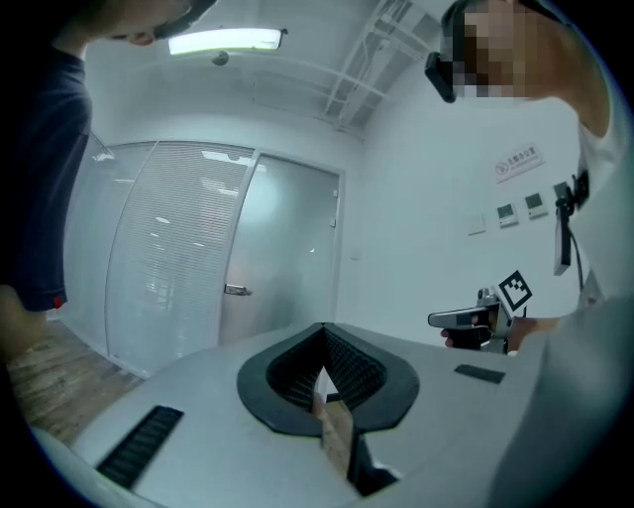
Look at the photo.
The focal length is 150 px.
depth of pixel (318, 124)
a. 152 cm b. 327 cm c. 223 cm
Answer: a. 152 cm
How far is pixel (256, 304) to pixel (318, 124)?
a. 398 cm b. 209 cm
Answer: b. 209 cm
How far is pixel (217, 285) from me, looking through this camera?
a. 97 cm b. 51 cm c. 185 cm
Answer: a. 97 cm
